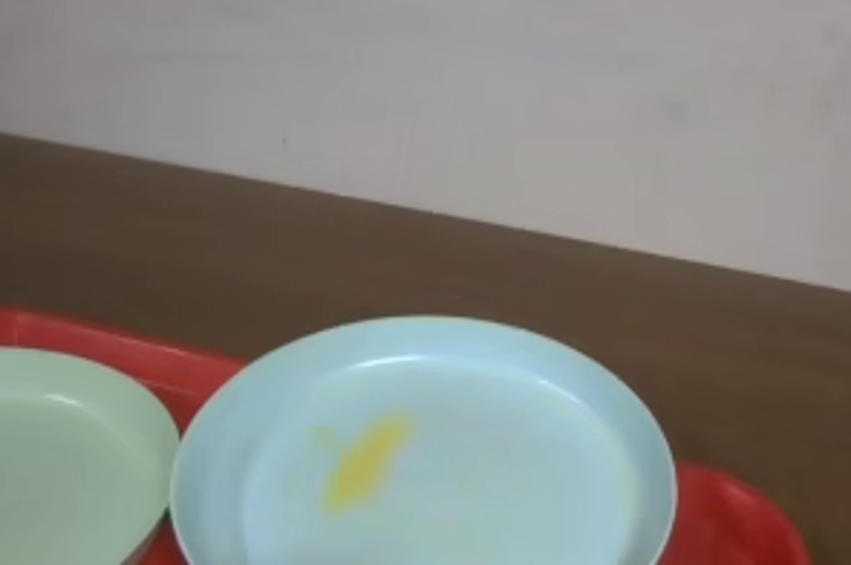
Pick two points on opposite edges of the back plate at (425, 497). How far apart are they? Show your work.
True size ≈ 18.3 cm
Edges: (174, 498), (676, 498)
Apparent size = 676 - 174 = 502 px
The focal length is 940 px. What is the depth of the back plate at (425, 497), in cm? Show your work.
Distance from the camera = focal length · true size / apparent size = 940 · 18.3 / 502 = 34.3 cm
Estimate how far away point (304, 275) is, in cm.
55.4
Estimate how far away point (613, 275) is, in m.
0.595
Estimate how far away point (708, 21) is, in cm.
55.6
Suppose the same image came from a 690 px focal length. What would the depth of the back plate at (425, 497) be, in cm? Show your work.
Distance from the camera = focal length · true size / apparent size = 690 · 18.3 / 502 = 25.2 cm
